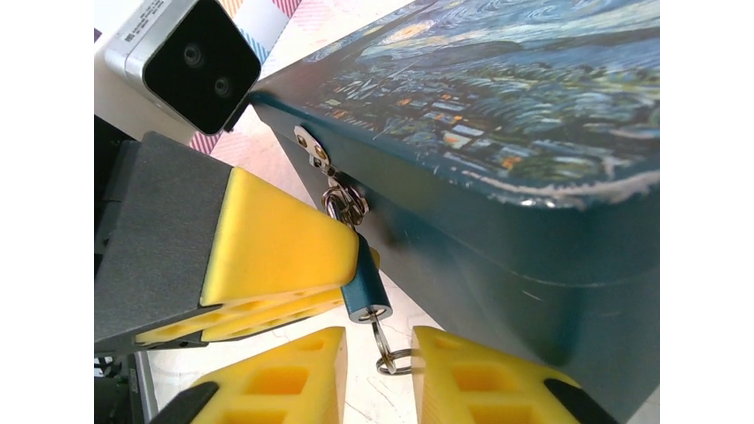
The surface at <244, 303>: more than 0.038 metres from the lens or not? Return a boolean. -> True
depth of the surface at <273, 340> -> 0.271 metres
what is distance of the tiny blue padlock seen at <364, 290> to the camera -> 0.101 metres
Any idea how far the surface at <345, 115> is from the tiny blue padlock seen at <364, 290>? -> 0.050 metres
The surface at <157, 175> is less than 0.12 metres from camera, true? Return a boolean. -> True
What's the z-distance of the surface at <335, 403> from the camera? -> 0.071 metres
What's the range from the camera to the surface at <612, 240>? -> 0.045 metres
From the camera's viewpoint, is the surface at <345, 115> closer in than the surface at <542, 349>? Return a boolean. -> False
